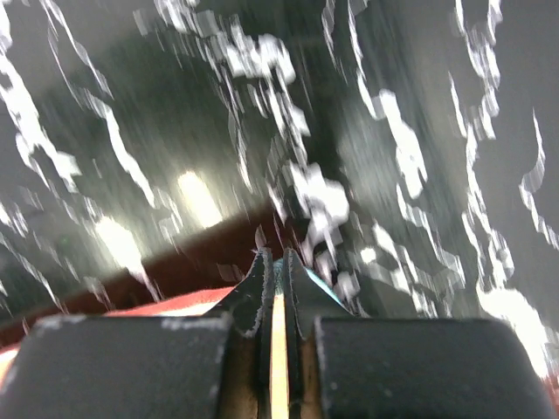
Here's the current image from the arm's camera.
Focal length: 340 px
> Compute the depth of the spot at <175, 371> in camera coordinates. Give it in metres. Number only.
0.035
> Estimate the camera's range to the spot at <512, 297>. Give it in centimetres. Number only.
21.6
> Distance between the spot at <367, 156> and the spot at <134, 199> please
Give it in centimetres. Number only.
13.6
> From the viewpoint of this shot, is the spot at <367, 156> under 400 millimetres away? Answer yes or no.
Yes.
